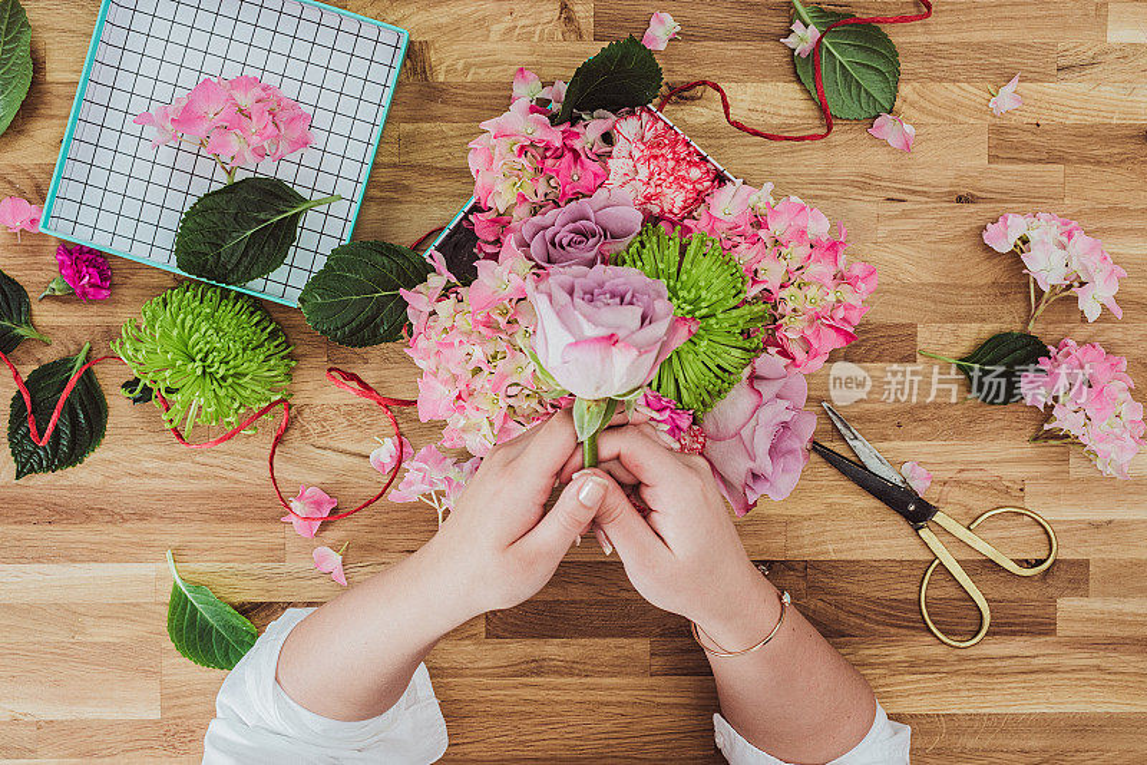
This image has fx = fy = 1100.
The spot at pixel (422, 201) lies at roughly 79.0 centimetres from the camera.
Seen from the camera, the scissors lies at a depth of 80.3 centimetres.
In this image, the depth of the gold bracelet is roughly 69.2 centimetres.
